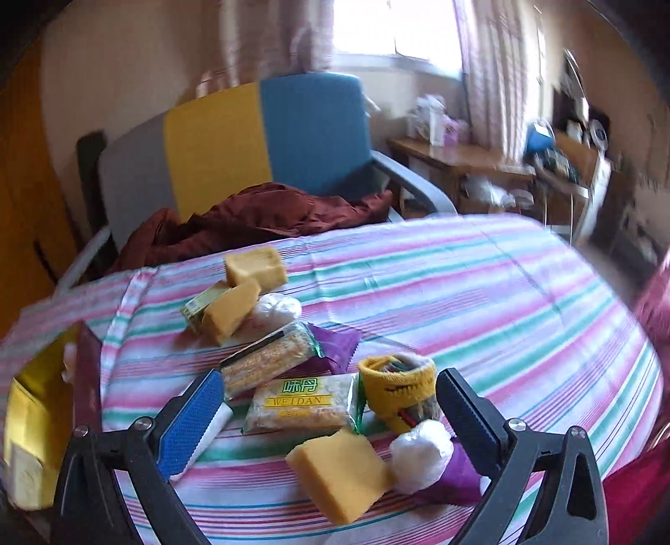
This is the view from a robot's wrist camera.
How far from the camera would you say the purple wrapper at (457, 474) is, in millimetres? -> 136 mm
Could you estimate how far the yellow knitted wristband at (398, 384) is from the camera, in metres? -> 0.179 m
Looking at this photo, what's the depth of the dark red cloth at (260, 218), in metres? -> 0.516 m
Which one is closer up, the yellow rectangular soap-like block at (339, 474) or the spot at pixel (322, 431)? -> the yellow rectangular soap-like block at (339, 474)
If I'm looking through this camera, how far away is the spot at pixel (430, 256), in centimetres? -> 38.0 cm
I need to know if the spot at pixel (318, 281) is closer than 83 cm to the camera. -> yes
